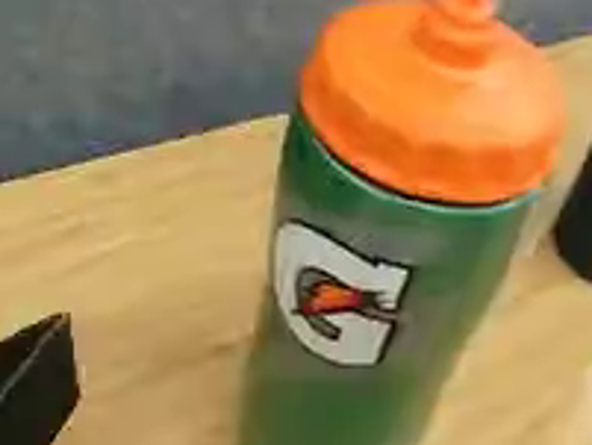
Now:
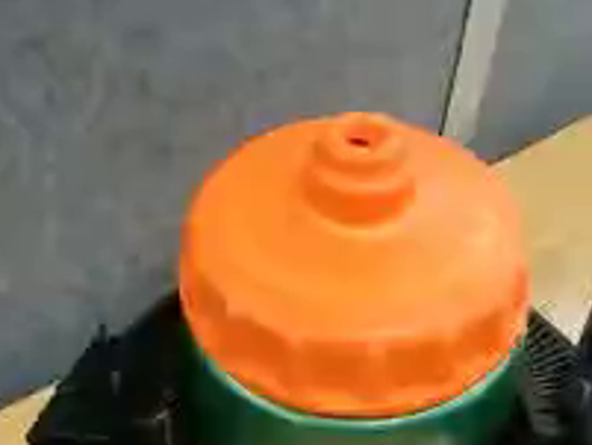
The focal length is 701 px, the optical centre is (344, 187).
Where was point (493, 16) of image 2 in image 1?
out of view
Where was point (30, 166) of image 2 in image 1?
out of view
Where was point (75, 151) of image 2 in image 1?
out of view
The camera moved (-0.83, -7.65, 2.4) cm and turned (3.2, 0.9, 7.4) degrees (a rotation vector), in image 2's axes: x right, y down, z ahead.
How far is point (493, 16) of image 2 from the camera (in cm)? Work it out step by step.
Match in image 1: out of view, so can't triangulate
Depth by eye ≈ 51.9 cm
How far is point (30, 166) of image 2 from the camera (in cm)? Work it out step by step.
Match in image 1: out of view, so can't triangulate
Depth by eye ≈ 33.7 cm
